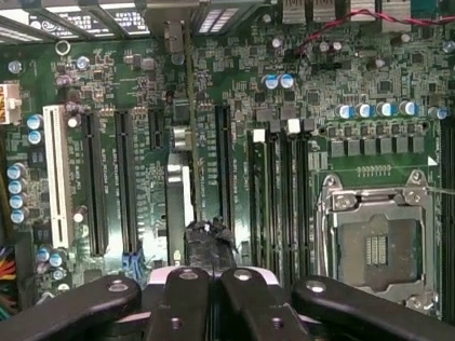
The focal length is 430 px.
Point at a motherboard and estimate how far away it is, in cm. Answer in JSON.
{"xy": [309, 149], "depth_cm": 26.8}
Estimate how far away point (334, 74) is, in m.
0.265
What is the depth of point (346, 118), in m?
0.267
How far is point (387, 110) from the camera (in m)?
0.262
